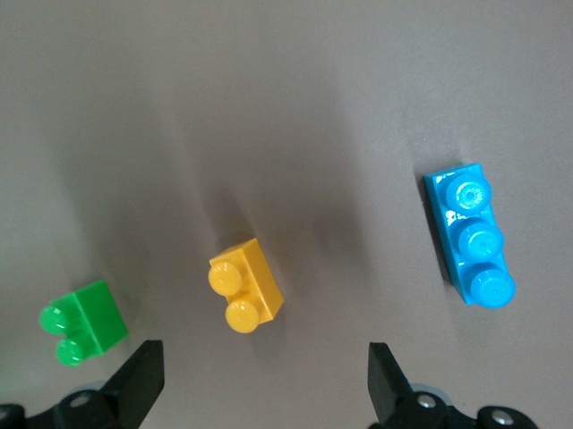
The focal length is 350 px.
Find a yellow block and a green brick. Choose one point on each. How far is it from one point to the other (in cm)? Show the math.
Yellow block: at (246, 286), depth ≈ 26.9 cm
Green brick: at (81, 323), depth ≈ 31.6 cm
Offset in the image plane ≈ 16.4 cm
Depth offset = 31.6 − 26.9 = 4.7 cm
Distance = √(offset in the image plane² + depth offset²) = √(16.4² + 4.7²) = 17.1 cm
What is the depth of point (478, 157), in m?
0.251
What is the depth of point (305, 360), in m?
0.316
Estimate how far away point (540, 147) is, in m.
0.241
